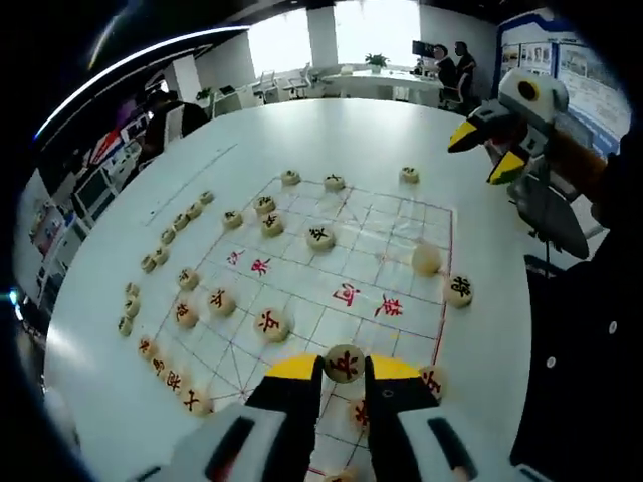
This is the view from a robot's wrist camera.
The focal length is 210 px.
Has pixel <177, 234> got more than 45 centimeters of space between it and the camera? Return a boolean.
False
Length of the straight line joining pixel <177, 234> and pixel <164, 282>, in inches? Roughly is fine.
About 3 inches.
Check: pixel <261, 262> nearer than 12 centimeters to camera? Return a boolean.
False
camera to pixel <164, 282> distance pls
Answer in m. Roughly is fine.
About 0.19 meters.
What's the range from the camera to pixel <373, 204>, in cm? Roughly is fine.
About 23 centimeters.
